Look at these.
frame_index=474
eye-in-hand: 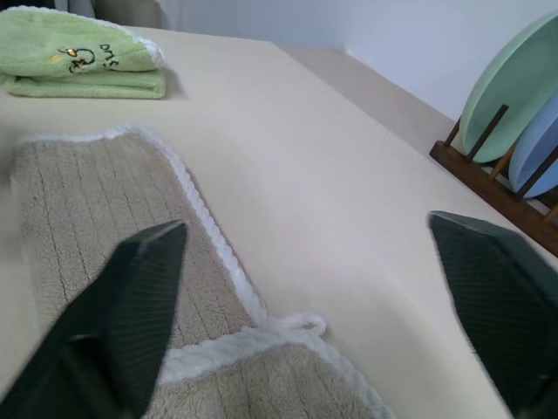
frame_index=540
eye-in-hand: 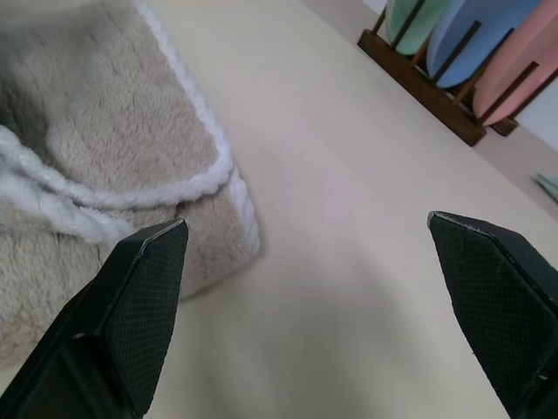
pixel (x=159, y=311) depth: 7.9 cm.
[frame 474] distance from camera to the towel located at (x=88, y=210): 22.3 cm.
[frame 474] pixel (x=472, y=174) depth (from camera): 41.1 cm.
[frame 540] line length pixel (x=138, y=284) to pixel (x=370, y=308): 14.2 cm.
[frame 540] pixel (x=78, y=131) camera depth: 17.4 cm.
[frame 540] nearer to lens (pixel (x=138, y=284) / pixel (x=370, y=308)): Pixel (x=138, y=284).
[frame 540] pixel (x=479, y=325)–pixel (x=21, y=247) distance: 15.6 cm.
